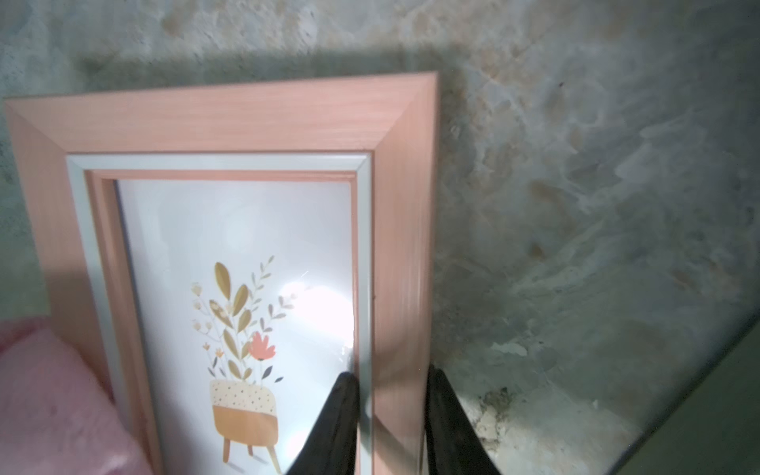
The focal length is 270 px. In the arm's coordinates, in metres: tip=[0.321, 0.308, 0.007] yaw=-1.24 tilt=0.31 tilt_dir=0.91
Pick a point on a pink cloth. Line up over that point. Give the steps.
Pink cloth: at (75, 431)
Spot straight below the gripper: (384, 387)
Gap right in the picture ≈ -0.110 m
Gap up in the picture ≈ -0.016 m
Picture right, in the arm's axes = (cos(yaw), sin(yaw)) = (cos(-1.24), sin(-1.24)) = (0.325, -0.946)
Picture up, in the arm's axes = (-sin(yaw), cos(yaw)) = (0.946, 0.325)
Move = gap right × picture right + gap up × picture up = -0.110 × (0.325, -0.946) + (-0.016) × (0.946, 0.325) = (-0.051, 0.099) m
New position = tip + move = (0.321, 0.308) + (-0.051, 0.099) = (0.270, 0.407) m
Distance to move = √((-0.051)² + 0.099²) = 0.111 m
Already lined up (within 0.02 m)? 0.111 ≥ 0.02, so no
